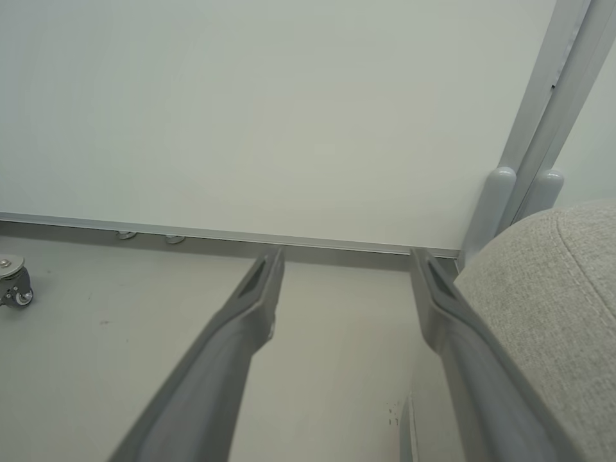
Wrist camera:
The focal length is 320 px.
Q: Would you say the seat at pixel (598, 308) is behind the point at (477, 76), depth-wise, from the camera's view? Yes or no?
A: No
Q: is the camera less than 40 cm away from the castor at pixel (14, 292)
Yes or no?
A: No
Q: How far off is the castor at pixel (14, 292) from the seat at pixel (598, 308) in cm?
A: ~71 cm
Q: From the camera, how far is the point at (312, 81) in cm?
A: ~43 cm
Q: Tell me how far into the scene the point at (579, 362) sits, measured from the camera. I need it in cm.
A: ~12 cm
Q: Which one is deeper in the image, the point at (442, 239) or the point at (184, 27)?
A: The point at (442, 239)
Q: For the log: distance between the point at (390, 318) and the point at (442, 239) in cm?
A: ~16 cm
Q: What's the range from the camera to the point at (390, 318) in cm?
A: ~48 cm
